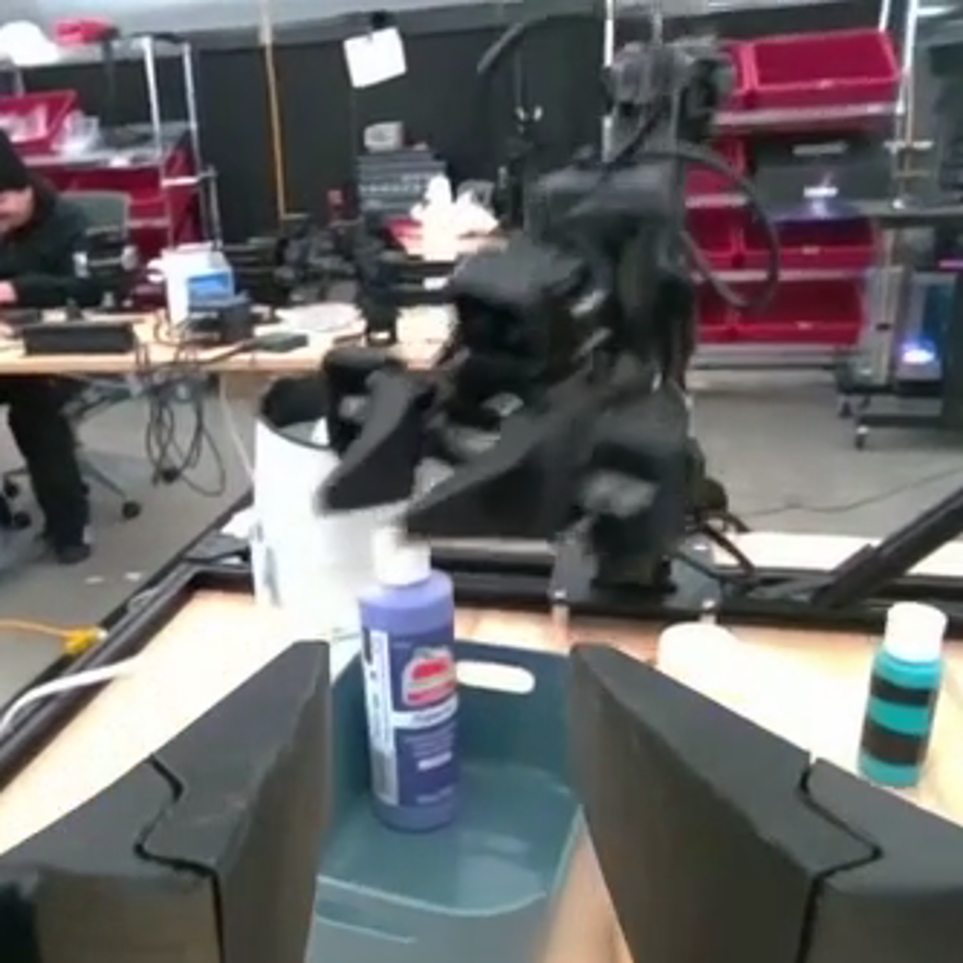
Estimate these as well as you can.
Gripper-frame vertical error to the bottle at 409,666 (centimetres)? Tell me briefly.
Move 17.1 cm down.

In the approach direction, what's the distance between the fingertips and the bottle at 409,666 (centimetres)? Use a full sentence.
For the fingertips to be even with the bottle at 409,666, the arm must advance 32.4 cm.

